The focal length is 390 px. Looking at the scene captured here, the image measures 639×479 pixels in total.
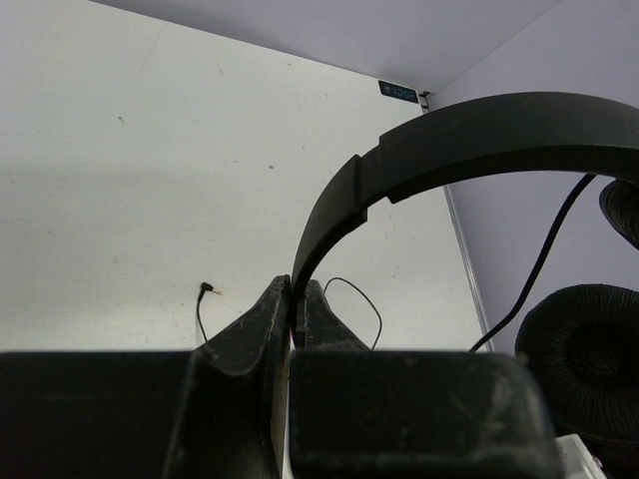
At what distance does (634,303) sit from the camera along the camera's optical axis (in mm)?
169

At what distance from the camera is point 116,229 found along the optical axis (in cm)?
44.7

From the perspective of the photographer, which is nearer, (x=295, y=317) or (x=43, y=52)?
(x=295, y=317)

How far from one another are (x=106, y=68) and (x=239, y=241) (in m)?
0.28

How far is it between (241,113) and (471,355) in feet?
1.95

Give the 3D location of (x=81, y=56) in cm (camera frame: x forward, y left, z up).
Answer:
(47.9, 28.5, 23.1)

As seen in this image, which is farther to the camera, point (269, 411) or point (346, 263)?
point (346, 263)

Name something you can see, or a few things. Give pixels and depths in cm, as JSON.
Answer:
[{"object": "headband", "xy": [479, 140], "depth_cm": 8.2}]

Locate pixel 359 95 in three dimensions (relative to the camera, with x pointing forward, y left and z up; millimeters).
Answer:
(733, -90, 278)

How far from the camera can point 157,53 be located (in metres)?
0.53

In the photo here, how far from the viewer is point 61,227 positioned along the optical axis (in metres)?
0.42

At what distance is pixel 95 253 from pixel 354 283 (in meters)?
0.36

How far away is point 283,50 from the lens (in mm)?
664

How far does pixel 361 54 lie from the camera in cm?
71.0

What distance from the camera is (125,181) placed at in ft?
1.53

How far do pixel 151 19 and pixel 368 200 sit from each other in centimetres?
59.3

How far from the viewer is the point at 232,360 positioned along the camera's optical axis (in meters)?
0.07

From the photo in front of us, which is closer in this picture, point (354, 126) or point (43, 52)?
point (43, 52)
